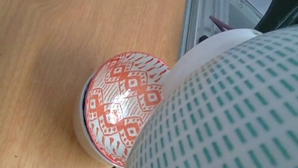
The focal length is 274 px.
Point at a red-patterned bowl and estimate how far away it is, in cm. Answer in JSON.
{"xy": [123, 104], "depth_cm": 31.8}
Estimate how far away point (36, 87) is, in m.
0.30
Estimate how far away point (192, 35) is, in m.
0.50
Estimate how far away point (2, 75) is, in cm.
28.6
